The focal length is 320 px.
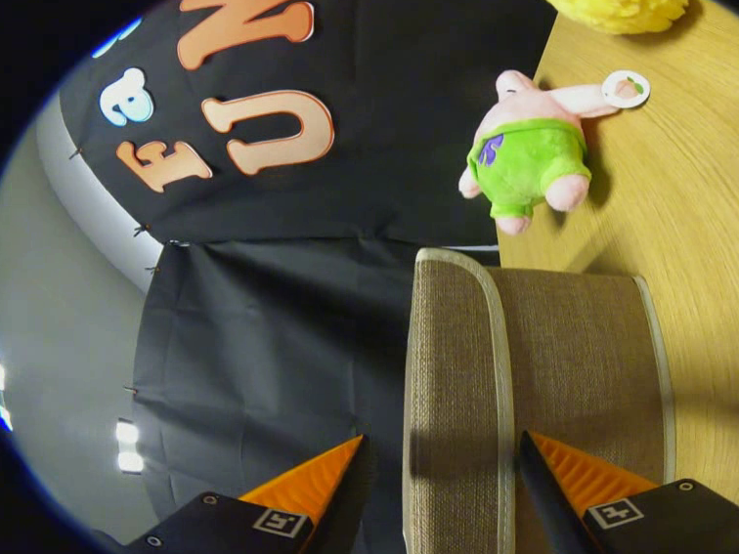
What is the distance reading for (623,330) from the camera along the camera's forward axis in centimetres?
15.7

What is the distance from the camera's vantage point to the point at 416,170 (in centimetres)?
78.0

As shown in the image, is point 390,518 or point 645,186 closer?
point 645,186

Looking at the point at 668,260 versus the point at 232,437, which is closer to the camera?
the point at 668,260

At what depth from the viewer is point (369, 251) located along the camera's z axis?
1.008m

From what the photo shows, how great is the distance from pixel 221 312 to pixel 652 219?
1154 mm

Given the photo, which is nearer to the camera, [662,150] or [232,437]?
[662,150]

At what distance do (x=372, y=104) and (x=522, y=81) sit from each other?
1.112ft

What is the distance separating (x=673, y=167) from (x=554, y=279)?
0.150 m

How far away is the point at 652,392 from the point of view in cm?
13.2

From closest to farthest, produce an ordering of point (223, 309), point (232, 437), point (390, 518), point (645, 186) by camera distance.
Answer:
point (645, 186) → point (390, 518) → point (232, 437) → point (223, 309)

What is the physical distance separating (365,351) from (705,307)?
31.71 inches

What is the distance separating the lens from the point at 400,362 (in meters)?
0.826

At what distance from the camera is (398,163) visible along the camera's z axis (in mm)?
766

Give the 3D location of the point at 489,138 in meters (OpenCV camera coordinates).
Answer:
(0.114, -0.169, 0.287)

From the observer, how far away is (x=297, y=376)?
873 mm

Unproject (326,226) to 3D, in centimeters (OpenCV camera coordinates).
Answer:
(-14.4, -19.1, 104.1)

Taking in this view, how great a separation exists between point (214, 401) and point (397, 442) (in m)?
0.623

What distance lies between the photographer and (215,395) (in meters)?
0.916

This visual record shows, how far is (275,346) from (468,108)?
880 mm

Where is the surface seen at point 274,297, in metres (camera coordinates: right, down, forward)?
(-0.310, 0.069, 1.002)

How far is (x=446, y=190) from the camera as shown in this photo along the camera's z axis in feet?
2.734

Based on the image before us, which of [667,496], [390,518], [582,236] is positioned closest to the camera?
[667,496]
